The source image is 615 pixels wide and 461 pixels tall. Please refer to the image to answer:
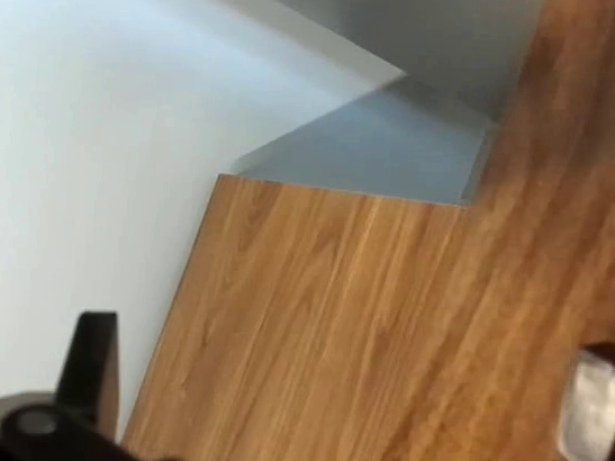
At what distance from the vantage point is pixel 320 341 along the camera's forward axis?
649mm

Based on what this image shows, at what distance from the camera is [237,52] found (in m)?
0.90

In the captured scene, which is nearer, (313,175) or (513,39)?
(513,39)

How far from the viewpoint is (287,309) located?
70.0 cm

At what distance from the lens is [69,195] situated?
824 mm

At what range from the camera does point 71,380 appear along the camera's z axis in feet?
0.41

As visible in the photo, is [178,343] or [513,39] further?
[178,343]

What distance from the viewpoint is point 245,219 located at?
0.81 metres

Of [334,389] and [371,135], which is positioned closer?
[334,389]

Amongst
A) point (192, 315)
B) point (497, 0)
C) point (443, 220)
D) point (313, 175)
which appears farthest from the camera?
point (313, 175)

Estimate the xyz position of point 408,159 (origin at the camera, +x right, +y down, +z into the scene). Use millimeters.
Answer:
(118, -86, 1028)

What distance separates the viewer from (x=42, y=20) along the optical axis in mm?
787

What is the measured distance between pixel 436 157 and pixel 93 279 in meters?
0.45

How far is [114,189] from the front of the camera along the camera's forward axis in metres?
0.84

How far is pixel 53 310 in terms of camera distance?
83.1 centimetres

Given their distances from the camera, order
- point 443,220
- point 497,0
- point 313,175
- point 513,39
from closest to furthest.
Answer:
point 443,220 → point 497,0 → point 513,39 → point 313,175

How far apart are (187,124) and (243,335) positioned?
258 mm

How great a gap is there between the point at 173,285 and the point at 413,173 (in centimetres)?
33.4

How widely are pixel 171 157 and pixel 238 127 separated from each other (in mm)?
86

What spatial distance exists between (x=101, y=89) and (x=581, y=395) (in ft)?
2.41

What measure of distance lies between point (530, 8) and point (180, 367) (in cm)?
45.2

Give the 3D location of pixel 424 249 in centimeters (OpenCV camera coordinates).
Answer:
(7.9, 1.3, 59.2)

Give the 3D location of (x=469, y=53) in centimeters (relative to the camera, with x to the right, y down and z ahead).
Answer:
(13.8, -15.5, 75.7)
